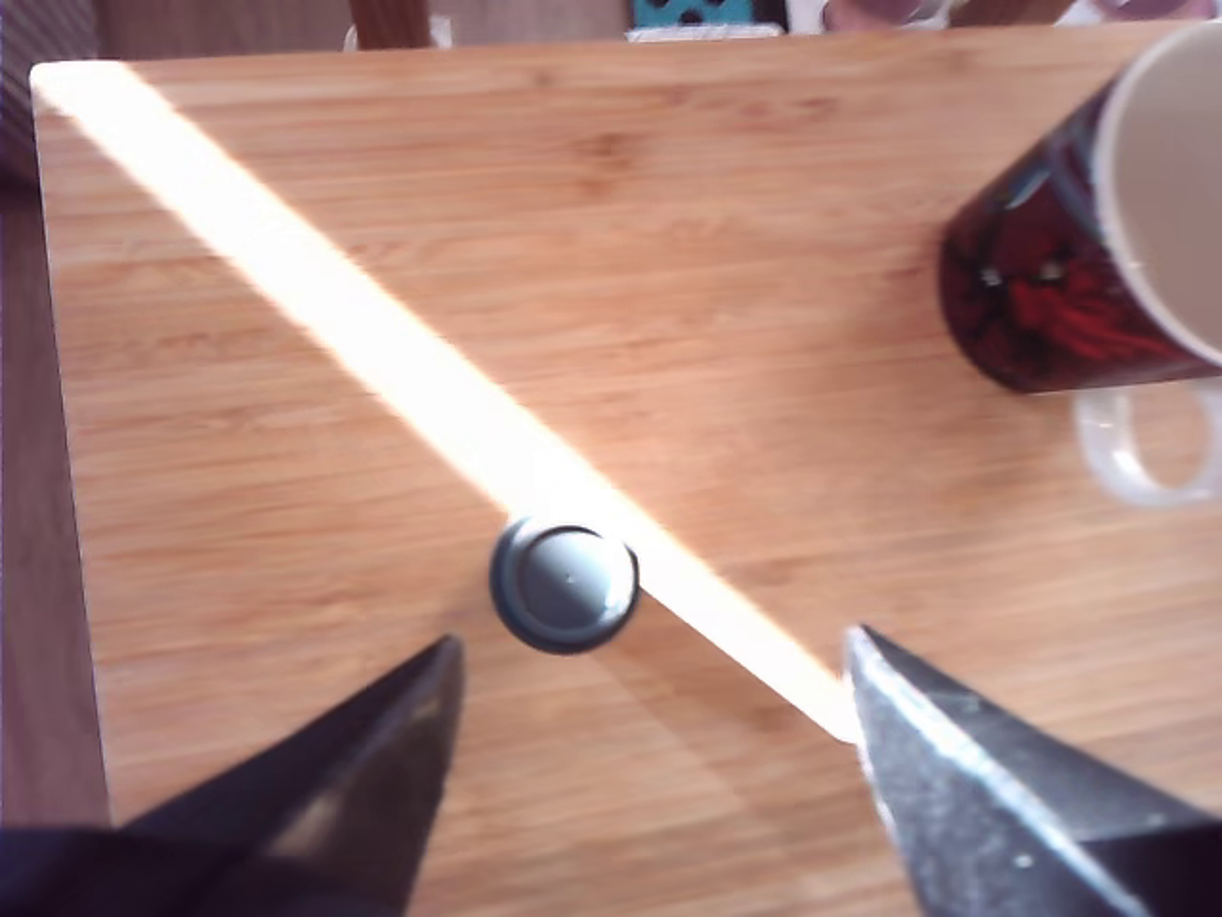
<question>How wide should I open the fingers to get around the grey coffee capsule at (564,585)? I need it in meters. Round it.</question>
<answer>Approximately 0.04 m.</answer>
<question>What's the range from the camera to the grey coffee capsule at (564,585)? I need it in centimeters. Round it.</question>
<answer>About 20 cm.</answer>
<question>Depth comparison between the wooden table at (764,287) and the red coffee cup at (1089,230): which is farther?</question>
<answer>The wooden table is further.</answer>
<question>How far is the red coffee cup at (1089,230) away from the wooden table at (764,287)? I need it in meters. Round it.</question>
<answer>Around 0.09 m, point to point.</answer>
